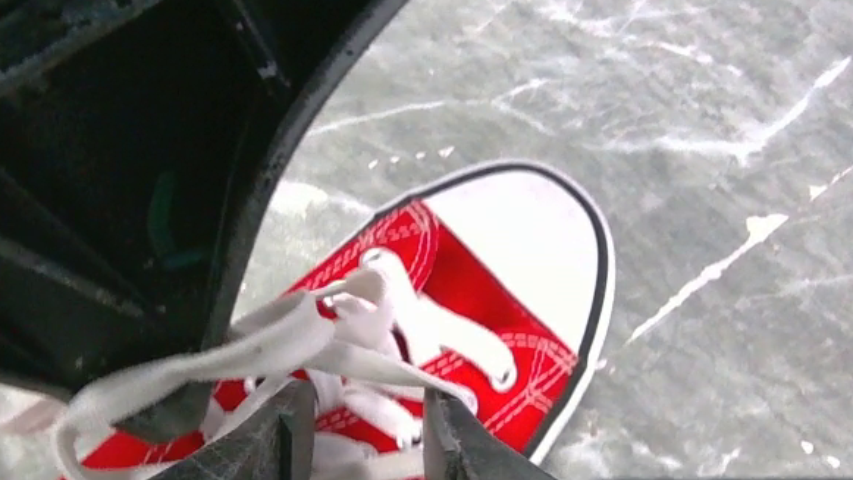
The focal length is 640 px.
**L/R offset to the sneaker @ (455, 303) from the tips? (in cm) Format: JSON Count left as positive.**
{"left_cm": -2.4}

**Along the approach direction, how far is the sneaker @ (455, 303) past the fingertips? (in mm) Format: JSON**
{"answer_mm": 40}

